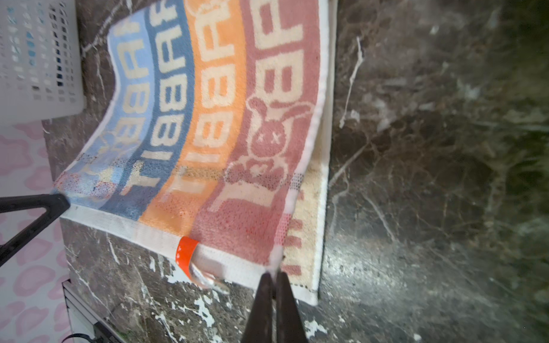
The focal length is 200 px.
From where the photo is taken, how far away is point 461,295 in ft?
0.41

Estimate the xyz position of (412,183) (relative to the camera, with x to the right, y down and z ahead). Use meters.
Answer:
(0.089, 0.008, 0.130)

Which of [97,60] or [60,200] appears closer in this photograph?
[60,200]

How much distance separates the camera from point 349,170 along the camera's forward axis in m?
0.15

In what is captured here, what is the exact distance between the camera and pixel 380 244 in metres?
0.14

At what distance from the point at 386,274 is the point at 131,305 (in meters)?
0.44

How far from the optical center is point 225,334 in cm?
24.6

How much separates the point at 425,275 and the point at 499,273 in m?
0.04

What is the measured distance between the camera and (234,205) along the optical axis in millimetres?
135

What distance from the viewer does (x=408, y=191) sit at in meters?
0.13

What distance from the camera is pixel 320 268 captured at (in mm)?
171

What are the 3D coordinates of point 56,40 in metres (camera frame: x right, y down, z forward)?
(-0.313, -0.177, 0.283)

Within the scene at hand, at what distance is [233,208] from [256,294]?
6.2 centimetres

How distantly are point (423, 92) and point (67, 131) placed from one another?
0.58 metres

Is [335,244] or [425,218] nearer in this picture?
[425,218]

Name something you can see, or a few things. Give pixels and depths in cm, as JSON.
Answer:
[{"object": "orange loop tag", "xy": [186, 251], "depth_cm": 12.2}]

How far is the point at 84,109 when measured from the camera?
34.6 centimetres
